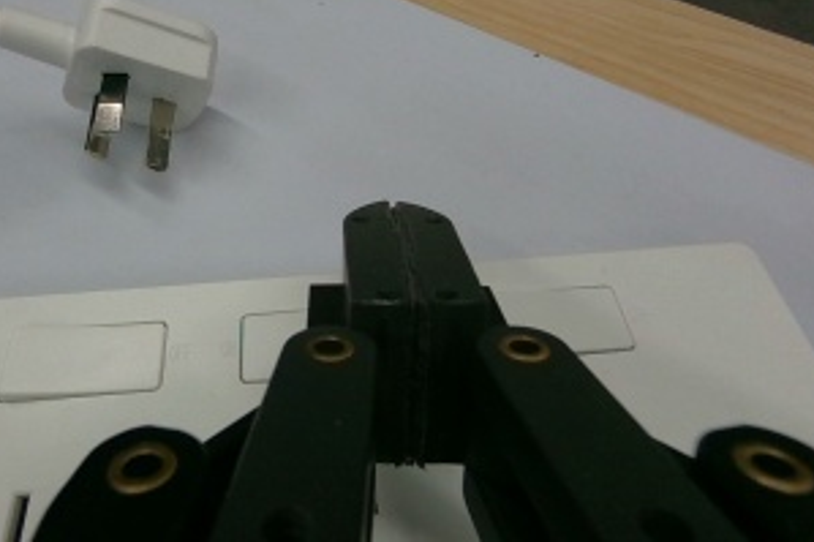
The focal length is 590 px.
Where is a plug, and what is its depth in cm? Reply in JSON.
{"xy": [140, 64], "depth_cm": 14.8}
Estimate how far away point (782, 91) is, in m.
0.221
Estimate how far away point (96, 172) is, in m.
0.171
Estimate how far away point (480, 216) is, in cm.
16.0
